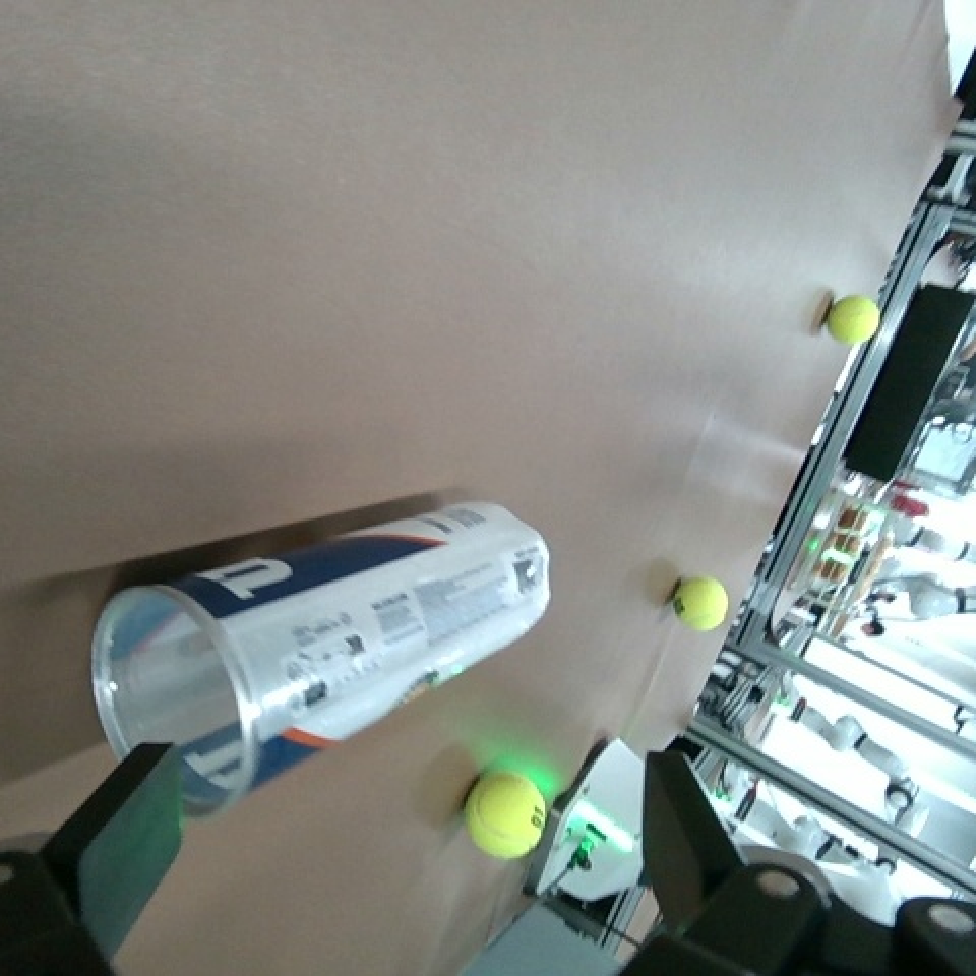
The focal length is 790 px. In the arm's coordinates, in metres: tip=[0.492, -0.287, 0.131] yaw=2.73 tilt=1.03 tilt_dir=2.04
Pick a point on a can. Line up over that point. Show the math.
Can: at (255, 661)
Going straight down, the gripper lands at: (44, 530)
Error right in the image: about 0.024 m
Error up in the image: about -0.043 m
Image right, in the arm's axes = (cos(yaw), sin(yaw)) = (cos(2.73), sin(2.73)) = (-0.916, 0.400)
Image up, in the arm's axes = (-sin(yaw), cos(yaw)) = (-0.400, -0.916)
Move = error right * image right + error up * image up = 0.024 * (-0.916, 0.400) + (-0.043) * (-0.400, -0.916) = (-0.005, 0.049) m
Goal = tip + move = (0.492, -0.287) + (-0.005, 0.049) = (0.487, -0.238) m
Distance to move = sqrt((-0.005)^2 + 0.049^2) = 0.049 m
Lined up before the move (within 0.02 m)? 0.049 >= 0.02, so no
